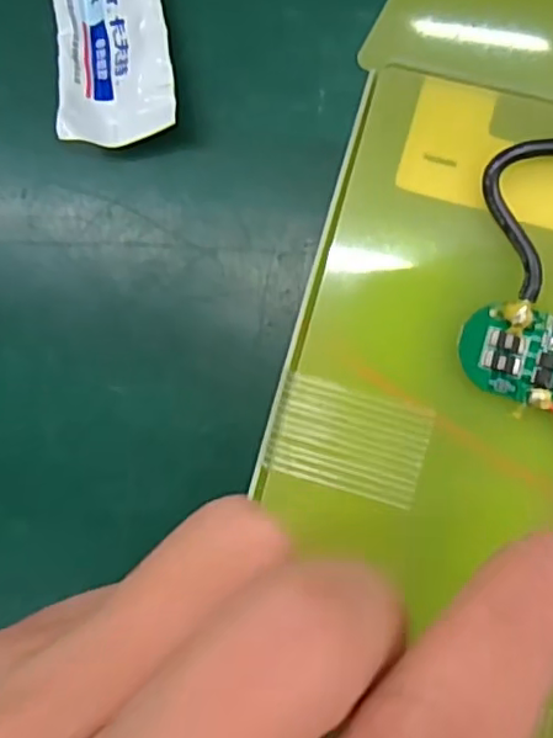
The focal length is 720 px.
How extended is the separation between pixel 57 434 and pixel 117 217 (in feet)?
0.231

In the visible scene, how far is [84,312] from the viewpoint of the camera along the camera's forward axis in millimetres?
231

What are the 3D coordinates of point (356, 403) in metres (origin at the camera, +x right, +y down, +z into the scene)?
(0.016, 0.006, 0.145)

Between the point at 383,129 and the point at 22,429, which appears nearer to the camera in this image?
the point at 383,129

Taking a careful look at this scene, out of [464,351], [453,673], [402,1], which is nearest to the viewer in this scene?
[453,673]

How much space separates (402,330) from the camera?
0.464ft

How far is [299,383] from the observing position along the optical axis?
14.6 centimetres

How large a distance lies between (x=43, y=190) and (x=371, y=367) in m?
0.140

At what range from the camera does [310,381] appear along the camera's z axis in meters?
0.146

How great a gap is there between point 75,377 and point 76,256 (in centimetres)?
3.8

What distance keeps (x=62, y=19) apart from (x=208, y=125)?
2.27 inches

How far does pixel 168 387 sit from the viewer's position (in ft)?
0.745

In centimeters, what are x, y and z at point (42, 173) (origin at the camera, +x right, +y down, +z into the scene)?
(-7.5, -6.3, 23.0)

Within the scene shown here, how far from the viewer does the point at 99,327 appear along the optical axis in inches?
9.07

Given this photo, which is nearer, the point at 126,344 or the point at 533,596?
the point at 533,596

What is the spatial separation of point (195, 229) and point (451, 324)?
10.7cm

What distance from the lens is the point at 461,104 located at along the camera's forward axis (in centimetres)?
13.8

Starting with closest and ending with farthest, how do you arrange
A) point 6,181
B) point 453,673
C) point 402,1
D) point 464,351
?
point 453,673
point 464,351
point 402,1
point 6,181

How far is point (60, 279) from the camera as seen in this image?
0.232 meters

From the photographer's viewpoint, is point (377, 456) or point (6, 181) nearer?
point (377, 456)

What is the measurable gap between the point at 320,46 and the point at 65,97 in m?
0.079

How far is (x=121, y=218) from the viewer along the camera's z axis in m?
0.227

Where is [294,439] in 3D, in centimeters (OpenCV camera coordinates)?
(0.4, 1.3, 14.6)
